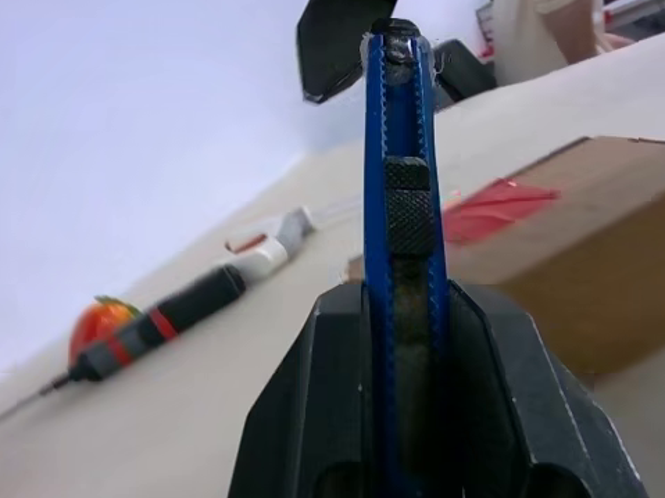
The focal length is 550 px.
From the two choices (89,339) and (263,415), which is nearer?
(263,415)

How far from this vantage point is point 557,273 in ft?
0.56

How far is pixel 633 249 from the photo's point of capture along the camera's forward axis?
17.4cm

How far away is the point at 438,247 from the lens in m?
0.09

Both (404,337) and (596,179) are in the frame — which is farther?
(596,179)

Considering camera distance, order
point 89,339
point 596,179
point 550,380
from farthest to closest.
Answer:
point 89,339
point 596,179
point 550,380

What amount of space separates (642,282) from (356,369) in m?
0.15

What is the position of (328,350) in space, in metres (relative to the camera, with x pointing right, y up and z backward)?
(-0.001, -0.013, -0.068)

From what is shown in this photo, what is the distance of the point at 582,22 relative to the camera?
1.00 meters

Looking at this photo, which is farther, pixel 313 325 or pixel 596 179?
pixel 596 179

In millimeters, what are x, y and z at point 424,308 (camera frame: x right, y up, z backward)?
(14, -9, -82)

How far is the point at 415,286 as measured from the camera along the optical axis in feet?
0.28

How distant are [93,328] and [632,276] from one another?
42.9 cm

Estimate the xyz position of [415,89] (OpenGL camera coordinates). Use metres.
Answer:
(0.017, 0.033, -0.112)

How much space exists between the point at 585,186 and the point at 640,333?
0.201 ft

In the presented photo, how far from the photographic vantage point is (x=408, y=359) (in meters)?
0.08

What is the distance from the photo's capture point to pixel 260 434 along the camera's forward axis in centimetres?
6.3

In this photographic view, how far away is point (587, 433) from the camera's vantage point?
0.190 feet

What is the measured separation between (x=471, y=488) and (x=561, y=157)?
0.23 meters

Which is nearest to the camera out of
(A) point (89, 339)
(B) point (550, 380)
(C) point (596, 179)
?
(B) point (550, 380)

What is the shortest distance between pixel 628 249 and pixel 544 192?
57 millimetres

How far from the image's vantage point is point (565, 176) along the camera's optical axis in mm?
231

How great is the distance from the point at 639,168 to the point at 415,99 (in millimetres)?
130
